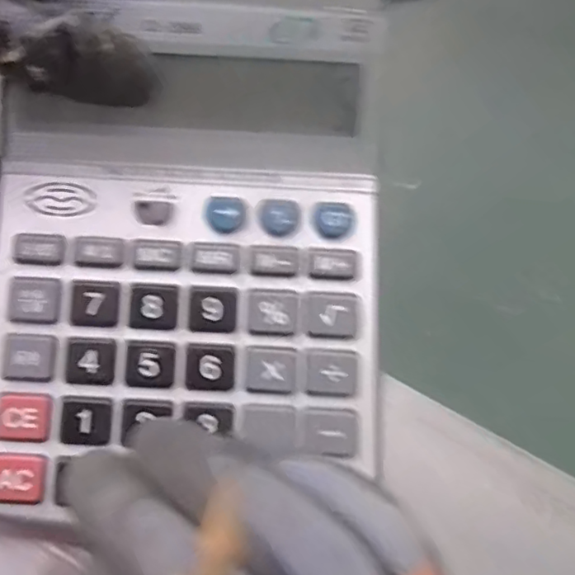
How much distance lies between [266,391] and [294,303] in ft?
0.110

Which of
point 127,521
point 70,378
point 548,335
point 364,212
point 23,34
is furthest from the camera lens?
point 548,335

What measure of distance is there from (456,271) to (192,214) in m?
0.701

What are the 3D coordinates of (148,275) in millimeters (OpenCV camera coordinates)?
(-53, -5, 220)

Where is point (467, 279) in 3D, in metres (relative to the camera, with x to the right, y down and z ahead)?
(0.238, -0.016, 0.874)

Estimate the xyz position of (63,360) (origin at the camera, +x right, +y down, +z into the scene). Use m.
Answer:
(-0.082, 0.026, 0.211)

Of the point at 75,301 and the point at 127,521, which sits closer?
the point at 127,521

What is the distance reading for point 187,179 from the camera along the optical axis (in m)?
0.226

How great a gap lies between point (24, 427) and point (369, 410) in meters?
0.123

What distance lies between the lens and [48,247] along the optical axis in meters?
0.214

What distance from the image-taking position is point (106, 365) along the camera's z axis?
8.41 inches

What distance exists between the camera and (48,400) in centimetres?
20.9

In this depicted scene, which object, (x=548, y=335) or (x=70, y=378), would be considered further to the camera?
(x=548, y=335)

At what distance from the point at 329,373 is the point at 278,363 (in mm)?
19

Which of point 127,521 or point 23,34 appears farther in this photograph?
point 23,34

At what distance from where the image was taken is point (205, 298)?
0.722 feet

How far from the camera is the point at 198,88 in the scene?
224 mm

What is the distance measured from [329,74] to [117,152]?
0.284 ft

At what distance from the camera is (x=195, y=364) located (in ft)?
0.715

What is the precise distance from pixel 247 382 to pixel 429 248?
690 mm

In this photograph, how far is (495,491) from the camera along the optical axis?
24.7cm

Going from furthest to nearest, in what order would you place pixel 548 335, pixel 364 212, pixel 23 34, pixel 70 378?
1. pixel 548 335
2. pixel 364 212
3. pixel 70 378
4. pixel 23 34

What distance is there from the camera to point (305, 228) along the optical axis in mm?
231
